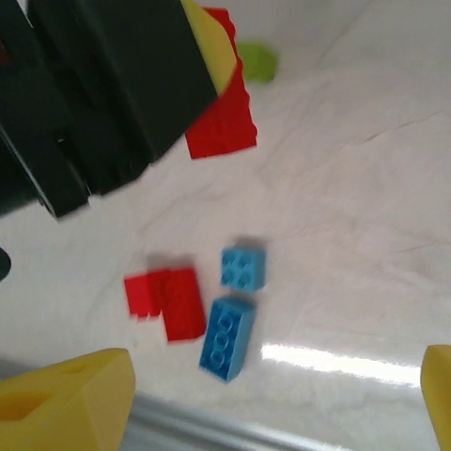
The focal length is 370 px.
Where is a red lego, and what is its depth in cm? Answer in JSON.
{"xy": [166, 301], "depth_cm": 33.1}
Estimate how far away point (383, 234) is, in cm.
26.1
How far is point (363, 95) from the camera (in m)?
0.263
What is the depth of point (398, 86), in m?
0.251
